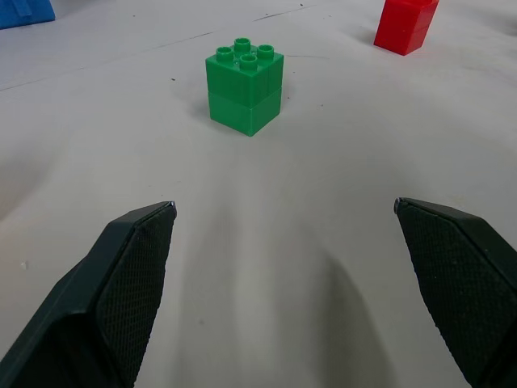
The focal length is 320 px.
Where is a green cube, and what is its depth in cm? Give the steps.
Location: (245, 88)
Edge pixels: (240, 132), (246, 38)
Size in pixels = √((246 − 240)² + (132 − 38)²) = 94 px
Real size ≈ 5.1 cm
Depth = focal length × real size ÷ size in pixels = 320 × 5.1 ÷ 94 = 17.4 cm
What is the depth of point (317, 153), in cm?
17.6
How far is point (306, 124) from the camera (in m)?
0.196
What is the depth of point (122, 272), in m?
0.065
